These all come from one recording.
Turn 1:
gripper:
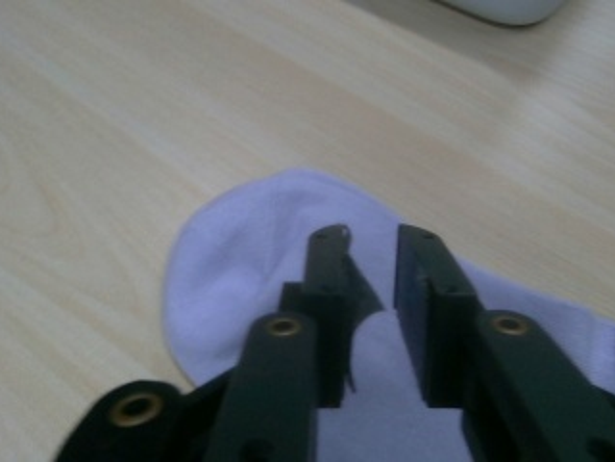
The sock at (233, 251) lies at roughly 15 cm from the camera.
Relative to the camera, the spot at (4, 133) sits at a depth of 19 cm.
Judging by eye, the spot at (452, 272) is 8 cm from the camera.
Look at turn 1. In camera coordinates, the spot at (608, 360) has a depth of 13 cm.
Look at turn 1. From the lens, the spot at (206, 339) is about 14 cm away.
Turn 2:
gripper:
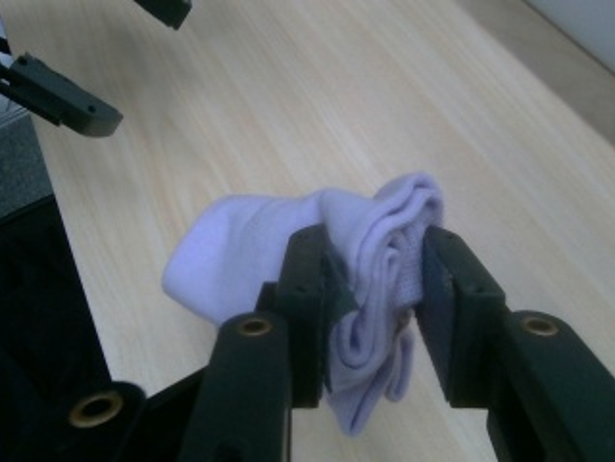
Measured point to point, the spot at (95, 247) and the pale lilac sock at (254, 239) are 13 cm apart.
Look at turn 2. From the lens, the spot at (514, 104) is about 20 cm away.
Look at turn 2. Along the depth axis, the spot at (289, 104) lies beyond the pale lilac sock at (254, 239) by 10 cm.
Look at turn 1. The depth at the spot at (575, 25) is 22 cm.
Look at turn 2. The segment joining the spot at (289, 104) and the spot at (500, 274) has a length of 13 cm.
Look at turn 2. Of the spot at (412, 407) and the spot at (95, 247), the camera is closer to the spot at (412, 407).
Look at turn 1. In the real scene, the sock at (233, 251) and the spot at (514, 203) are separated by 11 cm, point to point.
